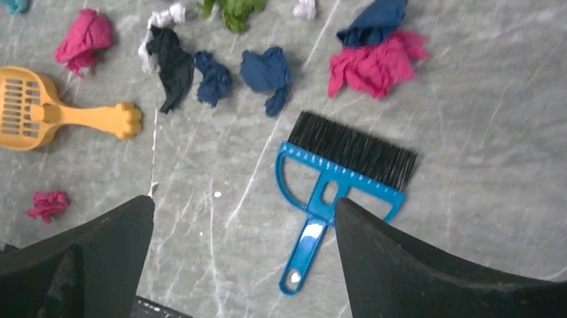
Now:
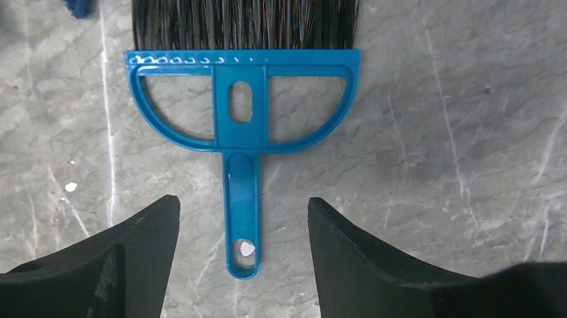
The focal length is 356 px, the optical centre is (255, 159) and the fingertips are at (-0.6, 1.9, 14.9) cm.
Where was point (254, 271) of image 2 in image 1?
[293, 294]
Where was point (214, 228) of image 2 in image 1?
[282, 256]
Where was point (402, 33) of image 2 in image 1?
[434, 196]
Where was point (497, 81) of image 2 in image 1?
[485, 249]
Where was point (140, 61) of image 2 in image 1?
[286, 148]
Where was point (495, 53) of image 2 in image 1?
[488, 232]
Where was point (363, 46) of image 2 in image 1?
[409, 194]
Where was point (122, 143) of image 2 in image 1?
[256, 185]
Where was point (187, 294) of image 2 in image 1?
[247, 288]
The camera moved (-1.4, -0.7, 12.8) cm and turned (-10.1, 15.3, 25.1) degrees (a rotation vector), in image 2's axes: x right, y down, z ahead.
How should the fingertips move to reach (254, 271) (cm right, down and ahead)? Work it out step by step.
Match in image 1: (293, 294)
Lens distortion: small
With the camera's turn undone = (293, 294) rotated by (10.1, -15.3, -25.1) degrees = (238, 220)
Disparity in y = 220 - 271 = -51 px
Pixels from centre = 220 - 159 = 61 px
Depth = (focal length * move down - pixels from centre * move ahead) / disparity = (356 * (-0.7) - 61 * 12.8) / (-51) = (-249.2 - 780.8) / (-51) = -1030 / (-51) = 20.2 cm
Right of the camera = (x - centre x) * depth / focal length = (254 - 255) * 20.2 / 356 = -0.1 cm
Down from the camera = (y - centre y) * depth / focal length = (271 - 159) * 20.2 / 356 = 6.4 cm
Offset = (right, down, depth) - fingertips = (-0.1, 6.4, 20.2) - (-0.6, 1.9, 14.9) = (0.5, 4.5, 5.3) cm
Between the fingers? no
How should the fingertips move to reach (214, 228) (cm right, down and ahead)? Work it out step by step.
Match in image 1: (282, 256)
Lens distortion: small
With the camera's turn undone = (282, 256) rotated by (10.1, -15.3, -25.1) degrees = (214, 193)
Disparity in y = 193 - 228 = -35 px
Pixels from centre = 193 - 159 = 34 px
Depth = (focal length * move down - pixels from centre * move ahead) / disparity = (356 * (-0.7) - 34 * 12.8) / (-35) = (-249.2 - 435.2) / (-35) = -684.4 / (-35) = 19.6 cm
Right of the camera = (x - centre x) * depth / focal length = (214 - 255) * 19.6 / 356 = -2.3 cm
Down from the camera = (y - centre y) * depth / focal length = (228 - 159) * 19.6 / 356 = 3.8 cm
Offset = (right, down, depth) - fingertips = (-2.3, 3.8, 19.6) - (-0.6, 1.9, 14.9) = (-1.7, 1.9, 4.7) cm
Between the fingers? no
